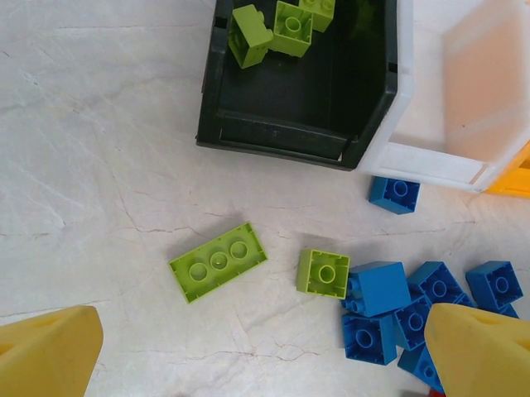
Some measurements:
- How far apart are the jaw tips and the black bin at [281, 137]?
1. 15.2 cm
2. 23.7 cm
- 1. 15.2 cm
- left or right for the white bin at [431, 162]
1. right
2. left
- 1. right
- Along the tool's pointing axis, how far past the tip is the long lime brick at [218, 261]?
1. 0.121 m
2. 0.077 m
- 1. 0.121 m
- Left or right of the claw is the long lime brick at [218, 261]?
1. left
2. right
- 1. left
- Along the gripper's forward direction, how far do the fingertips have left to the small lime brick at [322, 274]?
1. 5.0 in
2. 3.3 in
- 1. 5.0 in
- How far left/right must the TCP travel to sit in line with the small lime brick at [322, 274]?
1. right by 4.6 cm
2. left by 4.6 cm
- 1. right by 4.6 cm
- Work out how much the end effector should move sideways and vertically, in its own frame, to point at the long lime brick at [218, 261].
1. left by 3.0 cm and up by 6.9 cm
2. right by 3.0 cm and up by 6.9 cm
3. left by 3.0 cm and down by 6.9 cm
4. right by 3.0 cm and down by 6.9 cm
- 3. left by 3.0 cm and down by 6.9 cm
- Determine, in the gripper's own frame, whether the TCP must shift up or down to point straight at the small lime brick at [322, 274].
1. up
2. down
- 2. down
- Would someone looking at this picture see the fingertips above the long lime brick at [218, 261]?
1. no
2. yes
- 1. no
